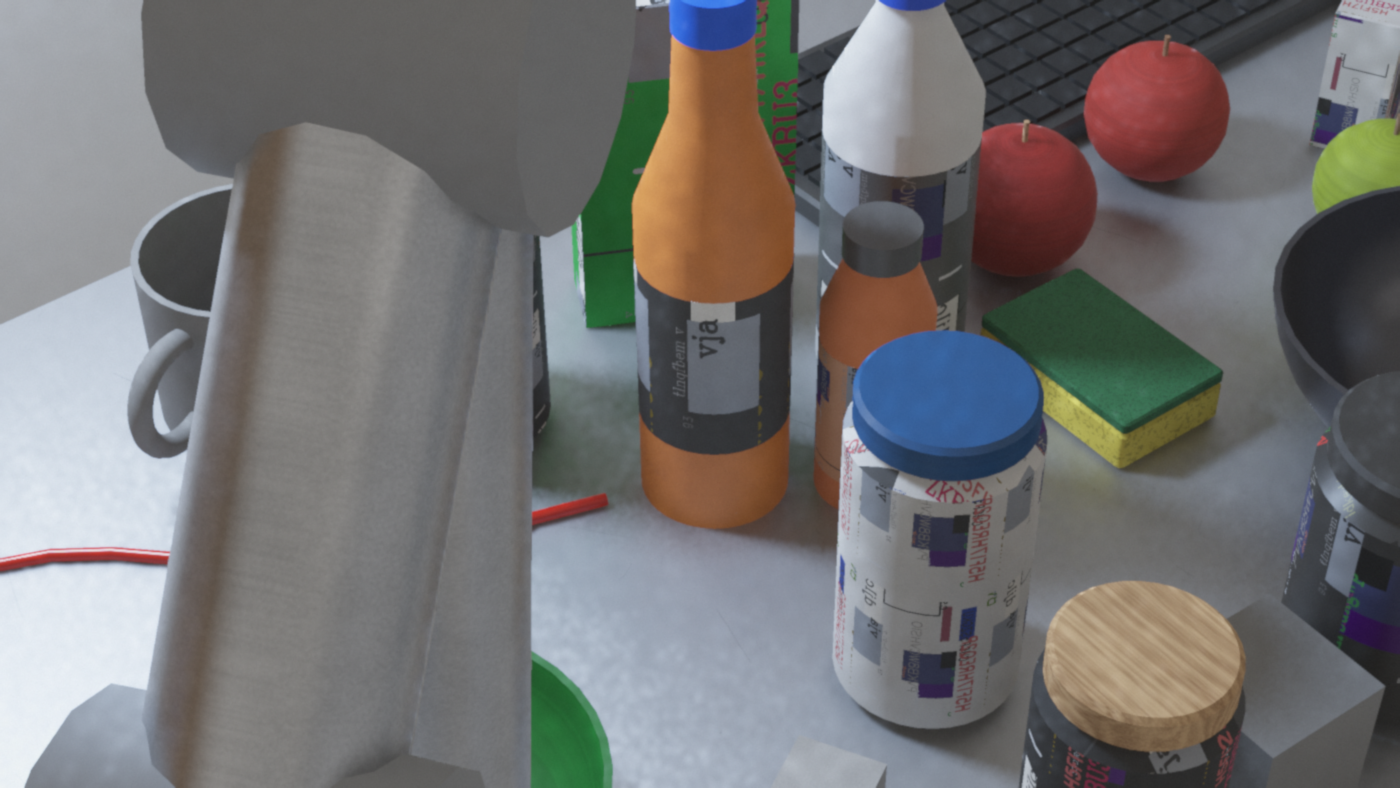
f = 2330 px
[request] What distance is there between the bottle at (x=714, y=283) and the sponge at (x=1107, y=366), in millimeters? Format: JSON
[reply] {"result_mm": 202}
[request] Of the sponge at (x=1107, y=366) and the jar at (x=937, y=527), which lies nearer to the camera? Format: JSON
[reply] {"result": "jar"}
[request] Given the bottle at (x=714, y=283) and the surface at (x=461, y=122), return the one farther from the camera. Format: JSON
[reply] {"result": "bottle at (x=714, y=283)"}
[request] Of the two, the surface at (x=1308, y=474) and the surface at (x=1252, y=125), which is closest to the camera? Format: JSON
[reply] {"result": "surface at (x=1308, y=474)"}
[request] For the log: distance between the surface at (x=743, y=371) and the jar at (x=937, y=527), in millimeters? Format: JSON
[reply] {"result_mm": 130}
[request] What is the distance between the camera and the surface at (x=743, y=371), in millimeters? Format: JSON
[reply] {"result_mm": 873}
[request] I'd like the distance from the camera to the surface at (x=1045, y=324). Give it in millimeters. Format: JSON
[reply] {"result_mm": 979}
